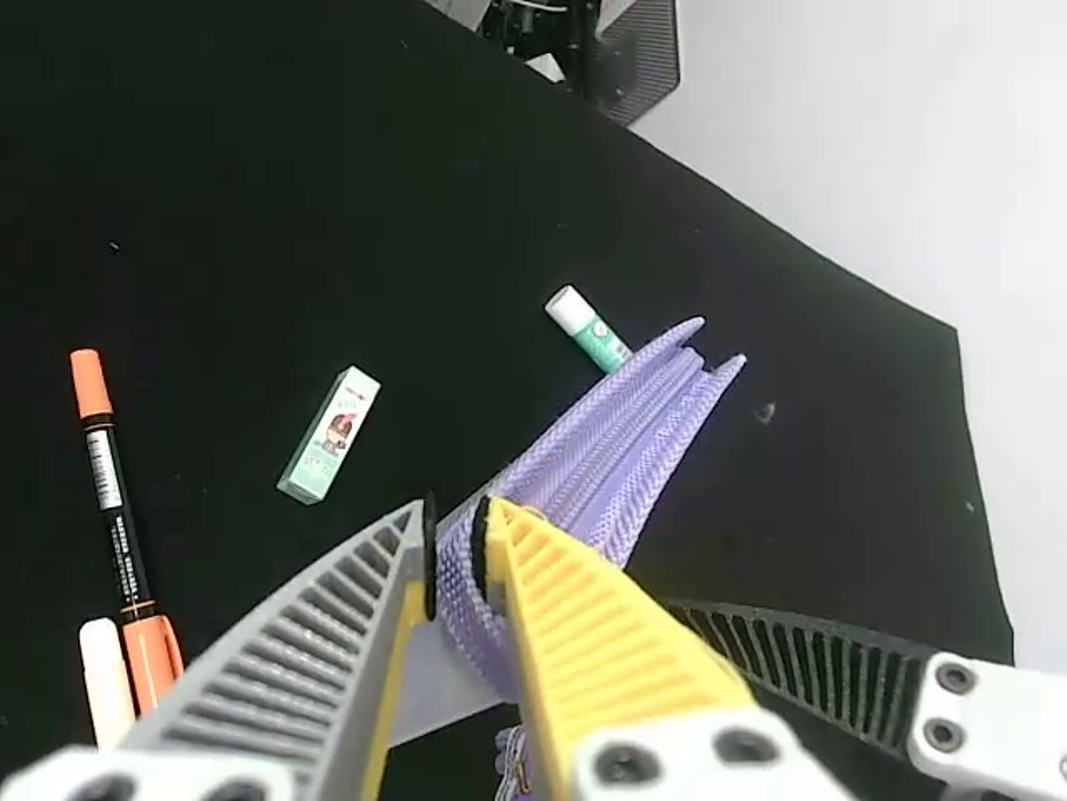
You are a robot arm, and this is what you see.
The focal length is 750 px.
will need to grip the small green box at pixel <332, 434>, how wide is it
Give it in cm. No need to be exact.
Looks like 2 centimetres.
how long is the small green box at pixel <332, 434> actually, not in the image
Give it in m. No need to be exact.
It measures roughly 0.07 metres.
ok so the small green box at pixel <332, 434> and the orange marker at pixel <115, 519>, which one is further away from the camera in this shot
Looks like the small green box.
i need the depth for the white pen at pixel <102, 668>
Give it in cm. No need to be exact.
Maybe 26 centimetres.
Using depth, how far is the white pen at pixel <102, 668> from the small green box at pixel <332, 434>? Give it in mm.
About 123 millimetres apart.
